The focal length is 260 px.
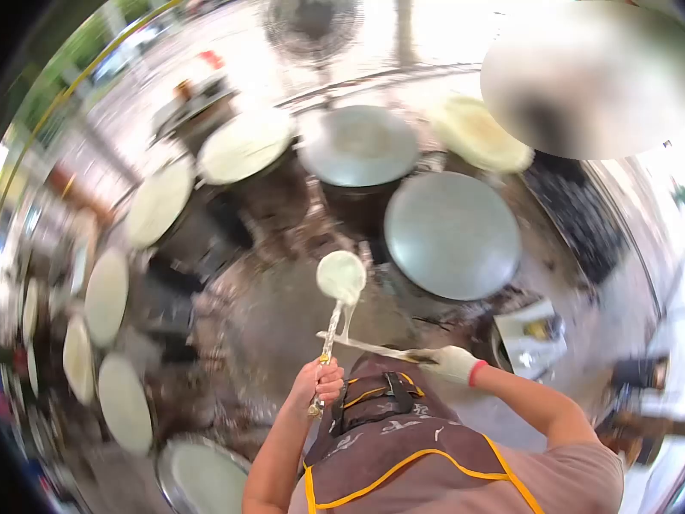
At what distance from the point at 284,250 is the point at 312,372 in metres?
1.267

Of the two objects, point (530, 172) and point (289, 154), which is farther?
point (530, 172)

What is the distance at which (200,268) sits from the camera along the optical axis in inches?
45.02

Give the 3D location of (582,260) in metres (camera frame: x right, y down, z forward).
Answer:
(1.624, 0.015, 1.233)

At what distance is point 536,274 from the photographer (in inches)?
62.15

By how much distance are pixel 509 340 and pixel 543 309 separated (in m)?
0.218

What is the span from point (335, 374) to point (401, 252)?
0.391 metres

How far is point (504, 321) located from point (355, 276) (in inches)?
28.61

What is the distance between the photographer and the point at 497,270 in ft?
2.103

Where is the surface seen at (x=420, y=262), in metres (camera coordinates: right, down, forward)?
(0.205, 0.015, 0.670)

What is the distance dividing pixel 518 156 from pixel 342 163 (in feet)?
2.053

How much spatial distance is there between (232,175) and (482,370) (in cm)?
93.5

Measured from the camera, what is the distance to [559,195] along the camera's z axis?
147.1 centimetres

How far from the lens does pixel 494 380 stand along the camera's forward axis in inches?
14.98

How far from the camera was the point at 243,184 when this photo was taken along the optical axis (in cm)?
94.9

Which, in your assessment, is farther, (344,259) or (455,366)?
(344,259)

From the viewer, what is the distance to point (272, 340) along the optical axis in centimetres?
143.0

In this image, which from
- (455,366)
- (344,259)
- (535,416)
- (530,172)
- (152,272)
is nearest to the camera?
(535,416)

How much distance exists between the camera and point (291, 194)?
1083 mm

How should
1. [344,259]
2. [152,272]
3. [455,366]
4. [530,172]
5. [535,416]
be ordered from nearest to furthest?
[535,416], [455,366], [344,259], [152,272], [530,172]

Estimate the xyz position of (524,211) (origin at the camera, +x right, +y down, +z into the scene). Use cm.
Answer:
(133.4, -34.4, 157.9)

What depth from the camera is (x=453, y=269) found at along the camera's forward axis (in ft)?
2.149

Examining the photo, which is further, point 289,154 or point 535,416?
point 289,154
